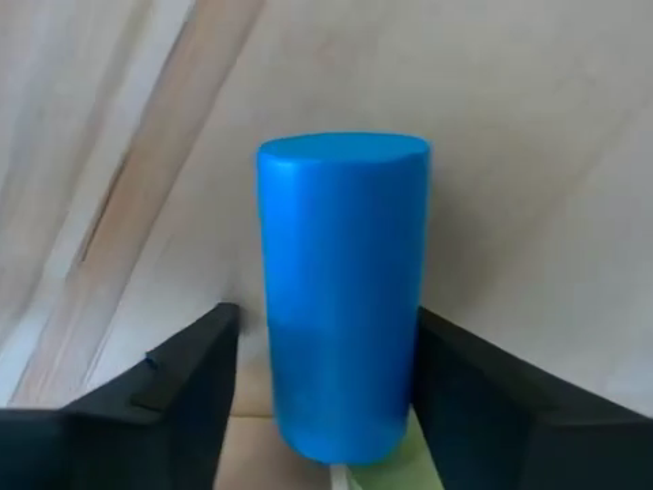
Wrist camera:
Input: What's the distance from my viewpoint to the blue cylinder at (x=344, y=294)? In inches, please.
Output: 3.0
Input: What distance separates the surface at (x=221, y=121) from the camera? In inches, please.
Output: 3.6
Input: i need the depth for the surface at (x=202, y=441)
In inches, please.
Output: 2.7
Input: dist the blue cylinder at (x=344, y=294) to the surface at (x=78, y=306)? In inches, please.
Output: 3.0
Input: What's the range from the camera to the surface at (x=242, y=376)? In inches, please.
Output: 4.7
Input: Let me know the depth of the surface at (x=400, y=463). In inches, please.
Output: 4.2
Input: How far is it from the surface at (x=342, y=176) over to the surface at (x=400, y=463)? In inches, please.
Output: 3.0
